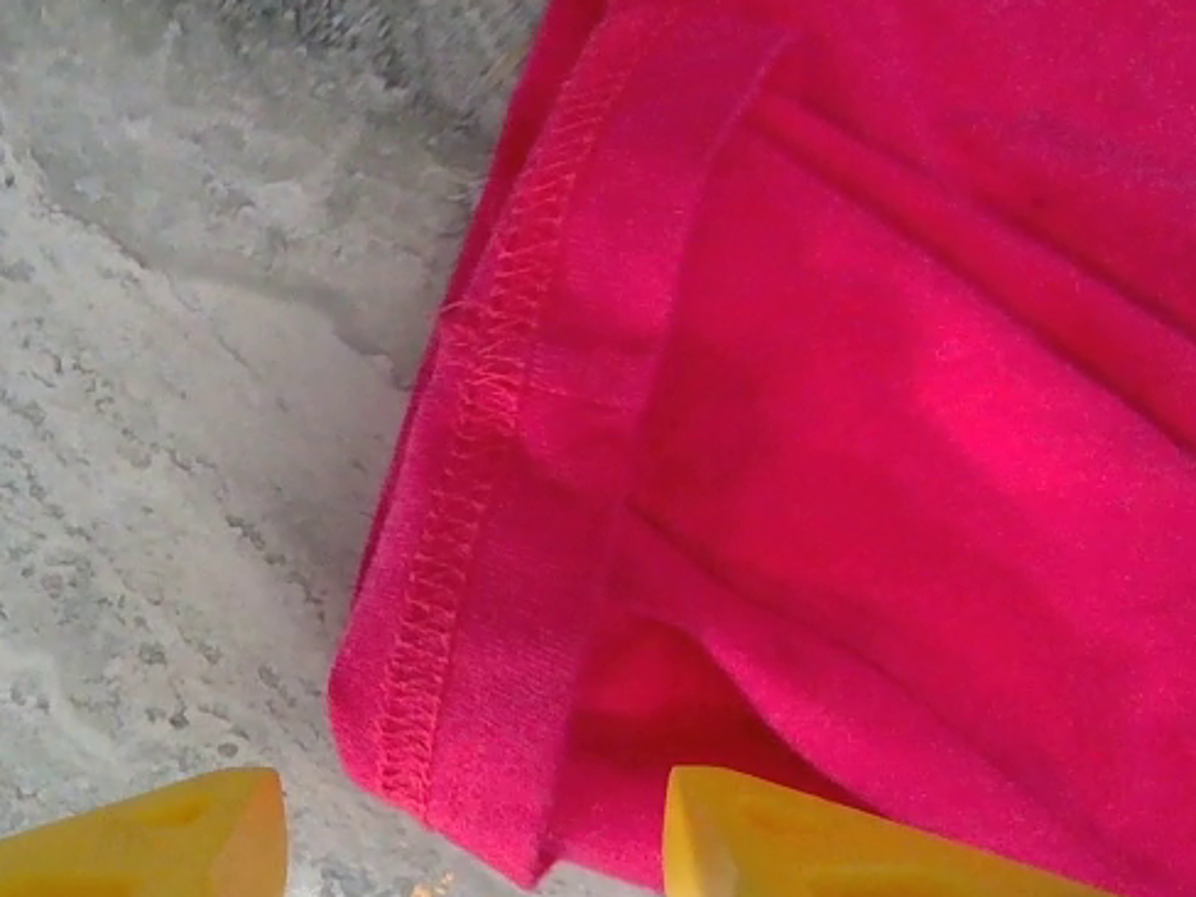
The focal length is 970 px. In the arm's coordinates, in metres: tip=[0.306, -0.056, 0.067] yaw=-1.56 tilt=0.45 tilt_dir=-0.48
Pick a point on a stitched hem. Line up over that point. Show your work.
Stitched hem: at (474, 557)
Where the gripper would land: (420, 722)
Error right in the image ≈ 0.007 m
Error up in the image ≈ 0.021 m
Image right, in the arm's axes = (cos(yaw), sin(yaw)) = (cos(-1.56), sin(-1.56)) = (0.011, -1.000)
Image up, in the arm's axes = (-sin(yaw), cos(yaw)) = (1.000, 0.011)
Move = error right × image right + error up × image up = 0.007 × (0.011, -1.000) + 0.021 × (1.000, 0.011) = (0.021, -0.007) m
Goal = tip + move = (0.306, -0.056) + (0.021, -0.007) = (0.327, -0.063) m
Distance to move = √(0.021² + (-0.007)²) = 0.022 m
Lined up before moving (within 0.02 m)? 0.022 ≥ 0.02, so no
